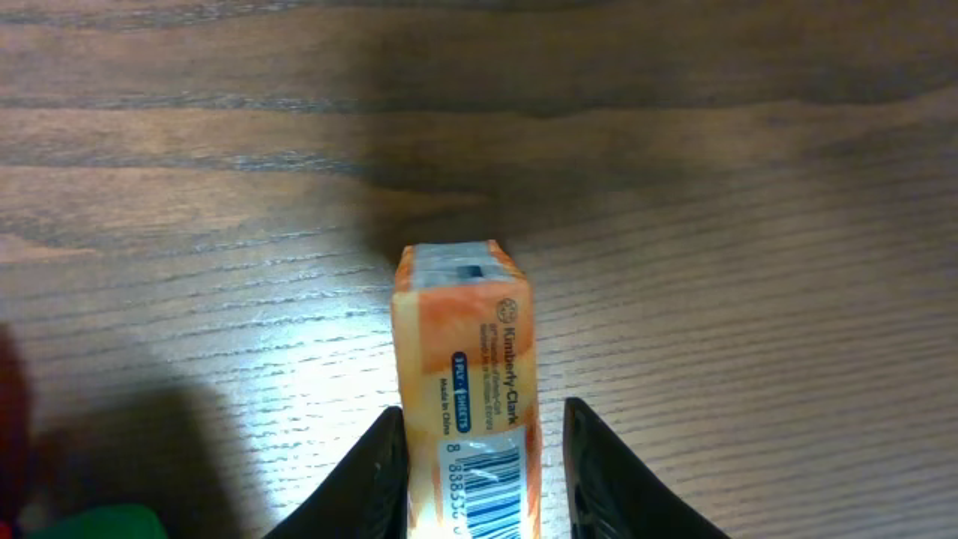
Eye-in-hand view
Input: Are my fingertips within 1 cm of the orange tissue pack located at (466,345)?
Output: nope
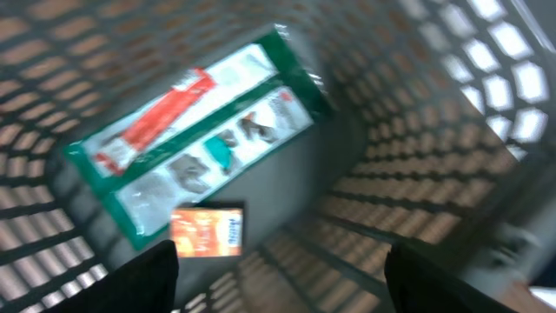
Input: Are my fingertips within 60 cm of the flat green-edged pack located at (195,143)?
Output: yep
